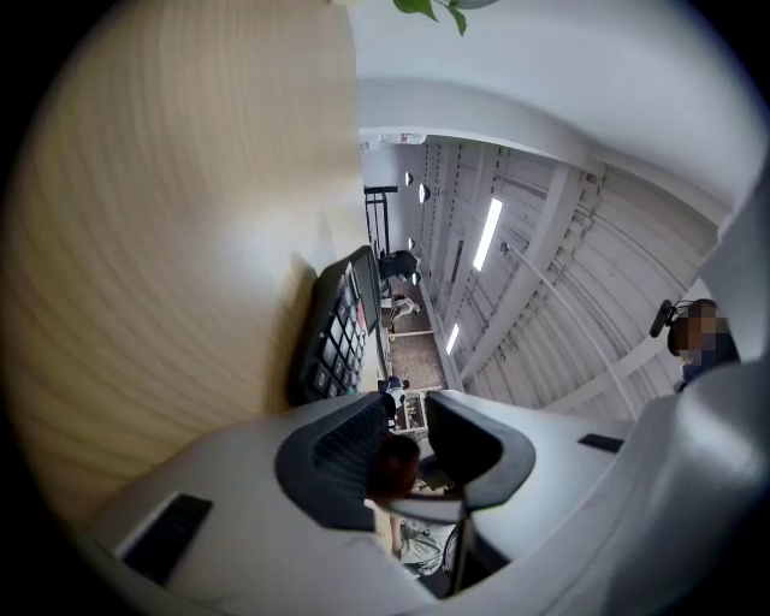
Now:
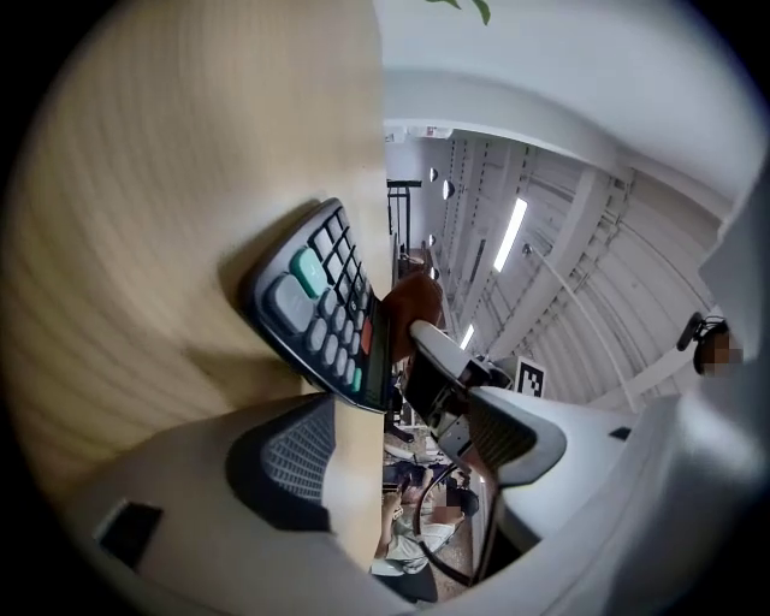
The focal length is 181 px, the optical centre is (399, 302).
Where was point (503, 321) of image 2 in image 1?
[487, 318]
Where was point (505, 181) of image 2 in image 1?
[480, 181]
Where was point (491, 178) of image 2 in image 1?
[466, 180]
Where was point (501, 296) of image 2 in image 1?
[482, 294]
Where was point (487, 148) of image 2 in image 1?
[461, 150]
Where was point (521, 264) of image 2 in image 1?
[500, 261]
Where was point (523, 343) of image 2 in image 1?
[508, 337]
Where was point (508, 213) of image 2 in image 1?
[484, 213]
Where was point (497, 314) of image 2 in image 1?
[480, 312]
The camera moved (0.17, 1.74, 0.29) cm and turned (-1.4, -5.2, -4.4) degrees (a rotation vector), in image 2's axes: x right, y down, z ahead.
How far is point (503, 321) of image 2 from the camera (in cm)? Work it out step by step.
Same point in image 1: (487, 318)
Lens distortion: too large to triangulate
Estimated depth ≈ 370.8 cm
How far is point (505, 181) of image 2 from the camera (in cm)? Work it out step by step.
Same point in image 1: (480, 181)
Lens distortion: too large to triangulate
Estimated depth ≈ 275.7 cm
